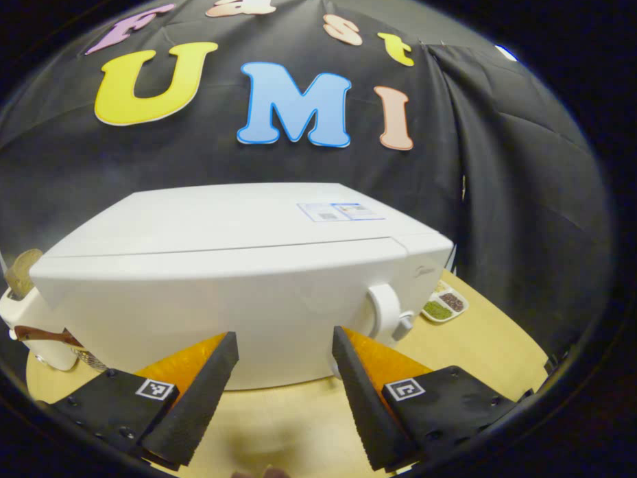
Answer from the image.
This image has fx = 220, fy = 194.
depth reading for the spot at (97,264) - 4 inches
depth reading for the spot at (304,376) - 10 inches
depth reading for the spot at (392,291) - 8 inches
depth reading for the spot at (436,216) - 38 inches
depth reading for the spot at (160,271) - 5 inches
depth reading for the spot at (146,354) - 6 inches
